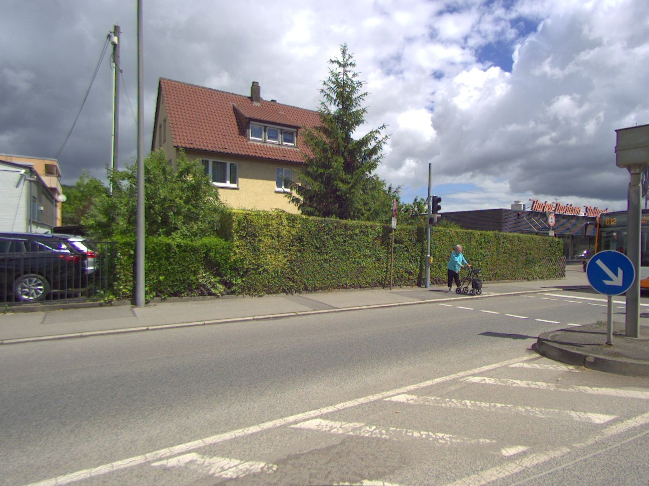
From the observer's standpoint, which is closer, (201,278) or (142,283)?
(142,283)

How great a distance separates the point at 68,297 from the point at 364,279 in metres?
7.85

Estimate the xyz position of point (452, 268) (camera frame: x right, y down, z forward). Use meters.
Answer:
(4.19, 0.79, 12.89)

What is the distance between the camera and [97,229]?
9.69 meters

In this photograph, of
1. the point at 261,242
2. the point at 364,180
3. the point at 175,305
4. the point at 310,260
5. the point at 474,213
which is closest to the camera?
the point at 175,305

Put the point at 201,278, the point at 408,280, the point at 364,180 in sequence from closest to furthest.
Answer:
the point at 201,278, the point at 408,280, the point at 364,180

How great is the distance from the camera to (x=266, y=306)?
9.02 meters

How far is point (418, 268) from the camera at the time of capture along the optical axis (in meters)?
14.1

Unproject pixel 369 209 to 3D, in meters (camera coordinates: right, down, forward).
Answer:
(1.75, -1.22, 15.36)

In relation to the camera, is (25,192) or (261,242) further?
(25,192)

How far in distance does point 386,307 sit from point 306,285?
2877 millimetres

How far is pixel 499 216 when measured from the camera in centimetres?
3009

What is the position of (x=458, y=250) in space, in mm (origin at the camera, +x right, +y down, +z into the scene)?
(4424, 232, 12981)

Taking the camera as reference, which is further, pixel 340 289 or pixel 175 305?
pixel 340 289

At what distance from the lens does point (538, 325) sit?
7328mm

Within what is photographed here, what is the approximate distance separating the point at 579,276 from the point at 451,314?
3324 millimetres

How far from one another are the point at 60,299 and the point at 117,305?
118 centimetres

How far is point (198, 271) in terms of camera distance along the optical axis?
394 inches

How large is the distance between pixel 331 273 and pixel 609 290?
774 cm

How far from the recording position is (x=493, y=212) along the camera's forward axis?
30474mm

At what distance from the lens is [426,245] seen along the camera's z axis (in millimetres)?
14134

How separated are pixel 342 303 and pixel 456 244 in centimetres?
496

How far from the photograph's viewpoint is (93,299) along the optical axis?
8834mm
